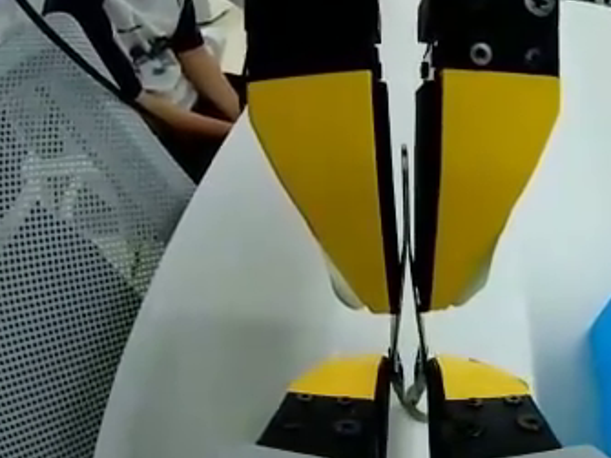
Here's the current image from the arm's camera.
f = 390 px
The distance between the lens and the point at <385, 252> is 0.074 m.
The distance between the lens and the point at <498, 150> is 0.060 m.
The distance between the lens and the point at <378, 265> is 0.075 m.
